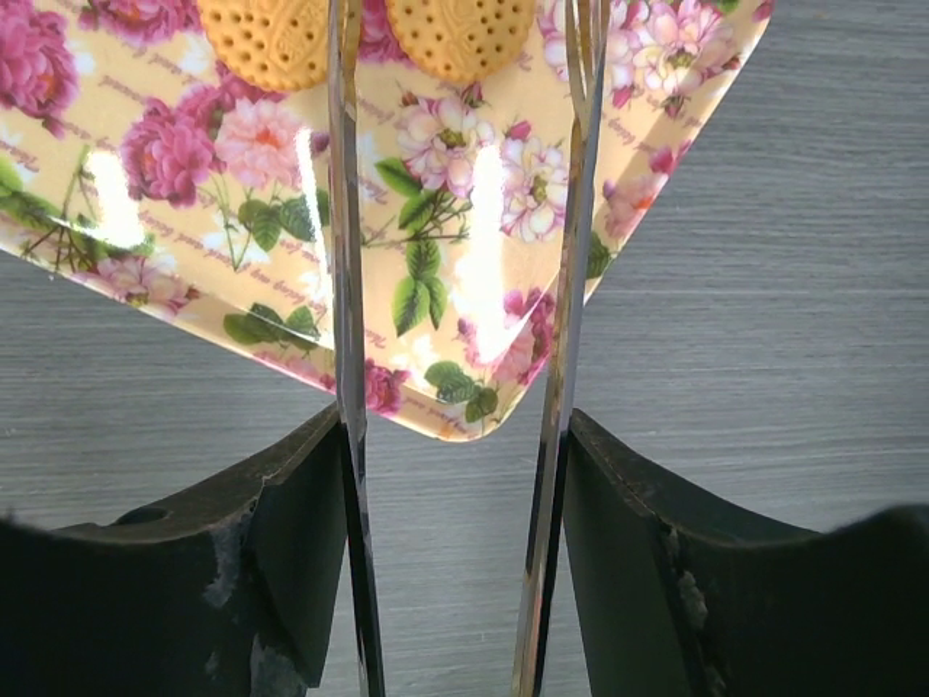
Select left or right: where is the floral tray at (163, 180) relative to the gripper in the picture?
1) right 2) left
2)
Robot gripper question: is the orange biscuit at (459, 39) within 6 centimeters of the fingertips in a straight line?
1) No 2) Yes
1)
Which way does the floral tray at (163, 180) have to go in the picture to reach the orange biscuit? Up or down?
1) up 2) down
1)
